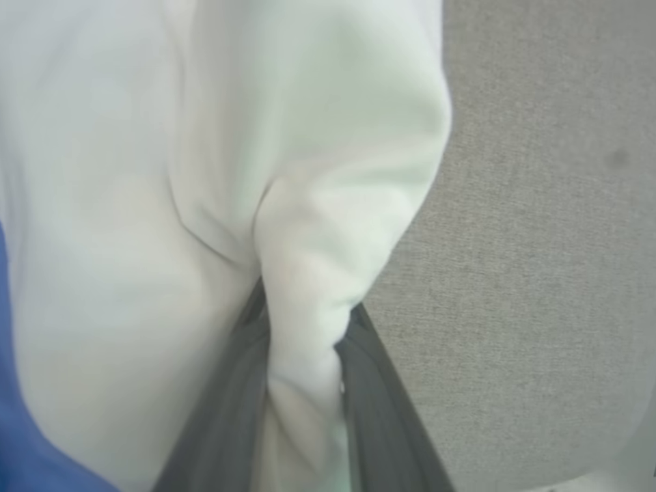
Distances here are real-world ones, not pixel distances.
A straight line from the point at <141, 85> to the point at <460, 47> would be 5.3 inches long.
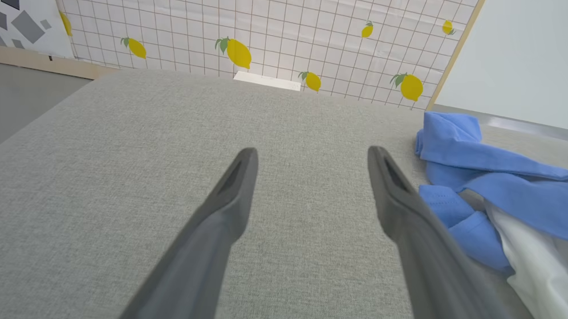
A straight line from the point at <315, 224> to the point at <149, 186> would be 5.7 inches long.
